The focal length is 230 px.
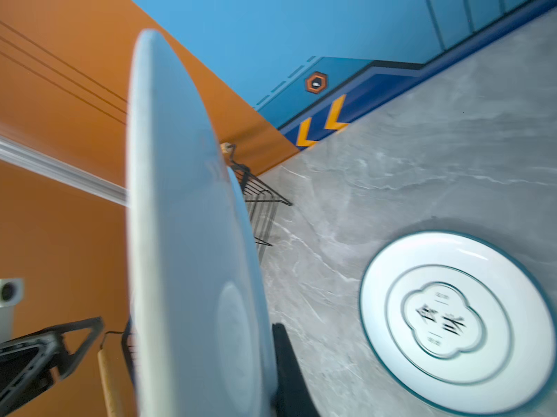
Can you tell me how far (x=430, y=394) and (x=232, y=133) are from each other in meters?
0.554

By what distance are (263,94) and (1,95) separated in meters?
0.605

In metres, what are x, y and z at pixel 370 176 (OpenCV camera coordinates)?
(0.163, -0.055, 0.434)

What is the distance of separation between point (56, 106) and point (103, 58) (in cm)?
22.0

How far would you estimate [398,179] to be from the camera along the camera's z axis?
15.64 inches

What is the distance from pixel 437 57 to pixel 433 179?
0.212 meters

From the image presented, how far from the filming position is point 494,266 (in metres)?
0.272

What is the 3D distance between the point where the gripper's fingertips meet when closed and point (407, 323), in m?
0.293

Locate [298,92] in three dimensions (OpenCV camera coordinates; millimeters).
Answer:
(39, -223, 478)

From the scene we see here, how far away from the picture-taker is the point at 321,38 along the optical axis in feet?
1.286

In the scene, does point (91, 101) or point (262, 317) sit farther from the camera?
point (91, 101)

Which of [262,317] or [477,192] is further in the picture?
[477,192]

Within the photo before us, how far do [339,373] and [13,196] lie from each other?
0.918 m

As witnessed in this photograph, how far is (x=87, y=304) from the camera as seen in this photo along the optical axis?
0.682 m

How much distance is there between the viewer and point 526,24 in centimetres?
35.5

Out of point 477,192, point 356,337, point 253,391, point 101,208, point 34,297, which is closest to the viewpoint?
point 253,391

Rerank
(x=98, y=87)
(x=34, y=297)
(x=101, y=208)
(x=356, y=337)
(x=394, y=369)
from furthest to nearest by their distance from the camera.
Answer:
1. (x=101, y=208)
2. (x=34, y=297)
3. (x=98, y=87)
4. (x=356, y=337)
5. (x=394, y=369)

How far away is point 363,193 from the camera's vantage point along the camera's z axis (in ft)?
1.413

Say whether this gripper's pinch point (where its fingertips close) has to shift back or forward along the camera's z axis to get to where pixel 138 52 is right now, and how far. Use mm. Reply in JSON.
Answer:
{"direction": "back", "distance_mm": 24}

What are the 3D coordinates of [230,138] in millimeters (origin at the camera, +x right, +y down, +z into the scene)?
(-125, -170, 592)

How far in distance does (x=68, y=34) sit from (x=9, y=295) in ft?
1.351

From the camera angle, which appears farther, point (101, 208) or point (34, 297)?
point (101, 208)

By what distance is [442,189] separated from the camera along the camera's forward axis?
13.74 inches

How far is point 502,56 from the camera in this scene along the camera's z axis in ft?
1.178

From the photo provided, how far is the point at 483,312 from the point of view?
0.900 ft

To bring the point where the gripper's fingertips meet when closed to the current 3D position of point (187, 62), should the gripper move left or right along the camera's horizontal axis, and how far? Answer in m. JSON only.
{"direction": "left", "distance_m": 0.167}

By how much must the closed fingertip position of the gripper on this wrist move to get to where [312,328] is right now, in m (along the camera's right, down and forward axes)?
(0.063, 0.141, 0.311)
